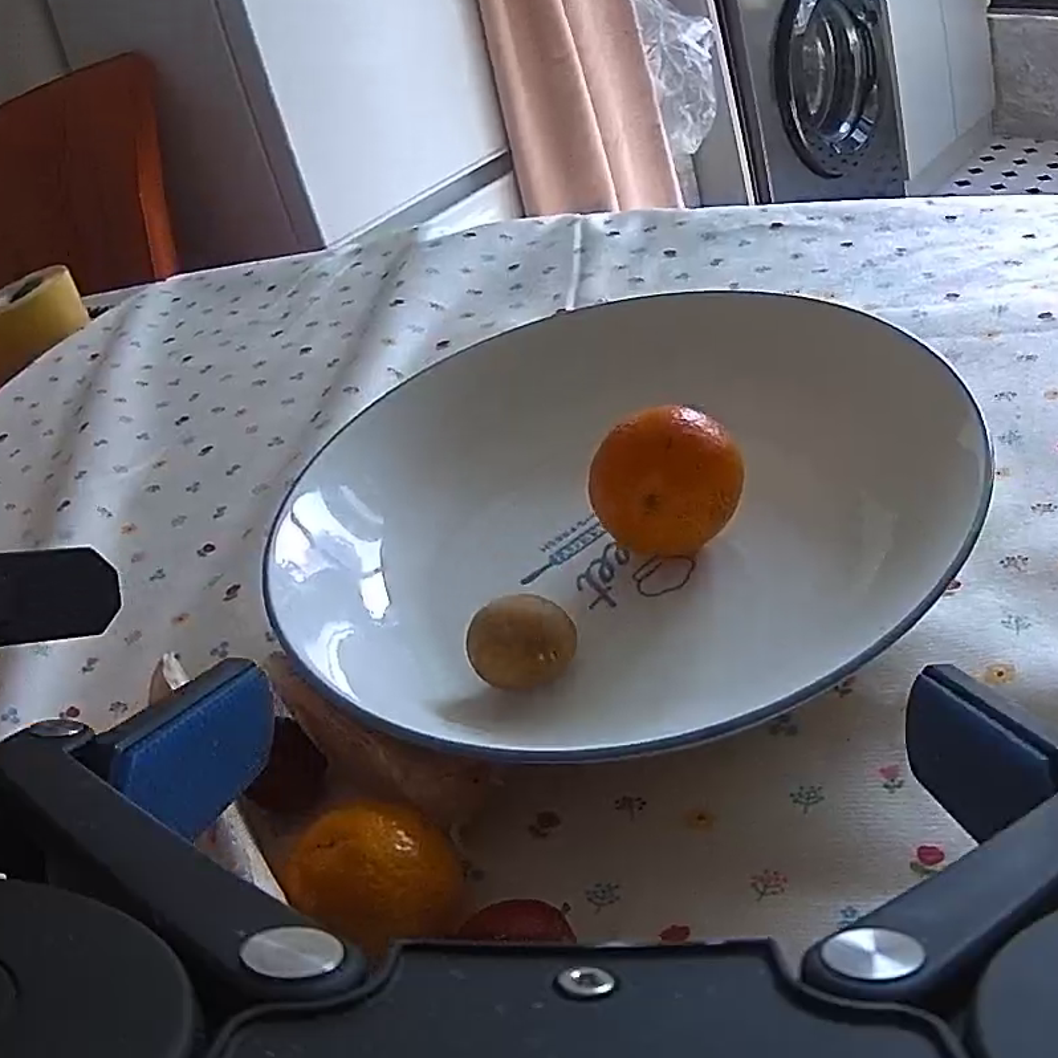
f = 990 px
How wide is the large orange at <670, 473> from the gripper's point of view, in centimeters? around 4.4cm
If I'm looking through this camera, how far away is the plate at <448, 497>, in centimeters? around 33.1cm
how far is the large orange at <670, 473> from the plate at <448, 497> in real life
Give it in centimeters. around 8.8cm
